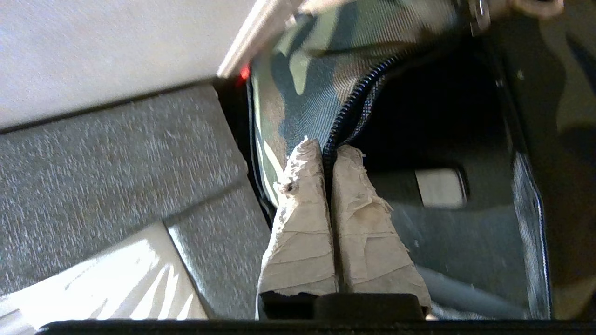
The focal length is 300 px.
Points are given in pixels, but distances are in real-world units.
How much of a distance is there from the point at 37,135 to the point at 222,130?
1.105 feet

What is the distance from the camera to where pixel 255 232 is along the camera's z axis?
2.418 ft

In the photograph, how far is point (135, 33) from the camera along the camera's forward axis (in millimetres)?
398

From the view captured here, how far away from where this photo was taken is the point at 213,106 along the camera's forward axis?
68.3cm

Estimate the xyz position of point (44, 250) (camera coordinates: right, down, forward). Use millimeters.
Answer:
(-457, 146, 532)

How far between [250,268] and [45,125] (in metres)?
0.506

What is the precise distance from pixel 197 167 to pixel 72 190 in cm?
22.8

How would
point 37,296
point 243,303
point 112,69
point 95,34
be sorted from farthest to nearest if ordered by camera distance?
point 243,303 → point 37,296 → point 112,69 → point 95,34

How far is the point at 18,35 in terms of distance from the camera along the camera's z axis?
0.320 meters

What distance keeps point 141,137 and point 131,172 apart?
7.3 centimetres

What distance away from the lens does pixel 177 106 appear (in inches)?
25.61

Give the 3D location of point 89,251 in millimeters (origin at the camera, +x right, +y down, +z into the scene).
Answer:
(-396, 154, 559)

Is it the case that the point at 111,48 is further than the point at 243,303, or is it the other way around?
the point at 243,303

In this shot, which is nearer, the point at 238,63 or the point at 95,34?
the point at 95,34

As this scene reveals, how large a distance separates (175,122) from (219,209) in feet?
0.720

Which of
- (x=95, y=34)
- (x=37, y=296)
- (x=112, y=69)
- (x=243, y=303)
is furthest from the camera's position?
(x=243, y=303)

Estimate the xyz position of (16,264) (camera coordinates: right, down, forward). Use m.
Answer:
(-0.489, 0.164, 0.514)

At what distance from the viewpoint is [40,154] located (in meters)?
0.539

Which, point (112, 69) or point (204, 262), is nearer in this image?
point (112, 69)

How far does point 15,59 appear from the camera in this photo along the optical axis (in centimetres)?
35.7

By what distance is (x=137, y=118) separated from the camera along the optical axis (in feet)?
2.014

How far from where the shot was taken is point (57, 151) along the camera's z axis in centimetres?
55.0

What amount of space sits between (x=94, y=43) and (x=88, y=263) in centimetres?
43.0
